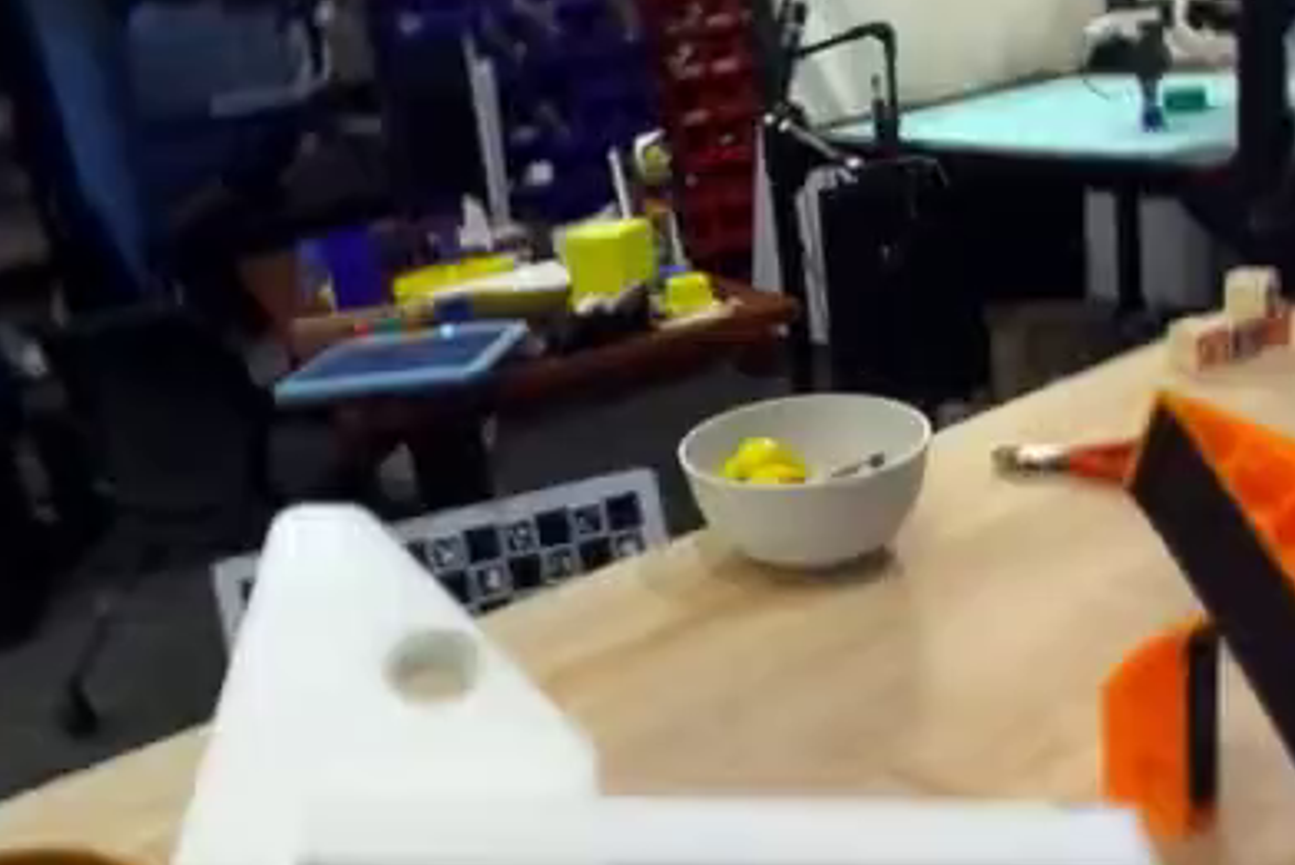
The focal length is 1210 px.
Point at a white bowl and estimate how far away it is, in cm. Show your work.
Pixel: (809, 525)
Opposite edges: (690, 482), (919, 482)
Apparent span = 919 - 690 = 229 px
True span ~ 12.9 cm
Distance from the camera = focal length * true span / apparent span = 1210 * 12.9 / 229 = 68.2 cm
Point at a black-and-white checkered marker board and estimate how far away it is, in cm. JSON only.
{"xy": [501, 551], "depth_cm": 171.4}
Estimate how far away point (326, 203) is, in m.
3.68
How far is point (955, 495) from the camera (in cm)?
79.9
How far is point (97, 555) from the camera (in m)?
3.53
